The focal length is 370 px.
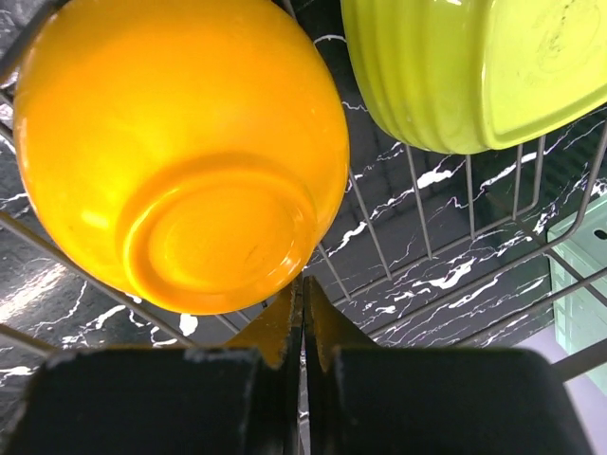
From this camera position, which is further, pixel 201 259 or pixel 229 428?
pixel 201 259

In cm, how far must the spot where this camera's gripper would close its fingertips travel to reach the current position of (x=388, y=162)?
9.6

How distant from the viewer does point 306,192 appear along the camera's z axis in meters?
0.101

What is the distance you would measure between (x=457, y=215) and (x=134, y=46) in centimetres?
23.2

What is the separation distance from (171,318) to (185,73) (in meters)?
0.192

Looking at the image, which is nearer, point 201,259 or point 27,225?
point 201,259

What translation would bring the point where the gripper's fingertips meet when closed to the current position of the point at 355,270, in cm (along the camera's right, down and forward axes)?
(3.6, 0.9, 11.9)

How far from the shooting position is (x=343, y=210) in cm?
22.3

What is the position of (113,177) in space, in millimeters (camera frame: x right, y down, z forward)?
(-45, -13, 86)

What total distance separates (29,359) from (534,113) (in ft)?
0.956

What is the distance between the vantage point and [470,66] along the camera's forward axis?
0.103m

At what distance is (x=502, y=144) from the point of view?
0.123 m

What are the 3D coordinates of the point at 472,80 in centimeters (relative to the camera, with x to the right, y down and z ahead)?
(4.7, -4.3, 10.5)

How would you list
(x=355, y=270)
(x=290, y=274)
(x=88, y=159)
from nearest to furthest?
(x=88, y=159), (x=290, y=274), (x=355, y=270)

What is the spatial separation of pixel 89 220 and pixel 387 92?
100 mm

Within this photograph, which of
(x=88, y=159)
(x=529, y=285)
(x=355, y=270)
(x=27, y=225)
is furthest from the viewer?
(x=529, y=285)

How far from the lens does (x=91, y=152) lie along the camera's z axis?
0.279ft

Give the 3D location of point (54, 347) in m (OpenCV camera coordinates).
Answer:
(-0.148, 0.068, 0.216)

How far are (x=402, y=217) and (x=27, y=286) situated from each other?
217 mm

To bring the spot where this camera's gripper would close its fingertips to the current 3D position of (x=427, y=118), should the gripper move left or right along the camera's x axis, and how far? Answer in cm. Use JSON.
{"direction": "right", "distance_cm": 4.1}

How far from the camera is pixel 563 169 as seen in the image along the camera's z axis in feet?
0.868

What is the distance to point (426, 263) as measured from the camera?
0.953ft

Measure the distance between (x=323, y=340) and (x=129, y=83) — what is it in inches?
2.82

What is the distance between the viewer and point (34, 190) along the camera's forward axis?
0.096 m

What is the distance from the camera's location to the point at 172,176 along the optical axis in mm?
84

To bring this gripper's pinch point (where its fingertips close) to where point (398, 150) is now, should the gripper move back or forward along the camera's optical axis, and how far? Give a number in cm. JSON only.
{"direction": "forward", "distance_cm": 5.6}

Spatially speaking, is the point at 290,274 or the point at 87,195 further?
the point at 290,274
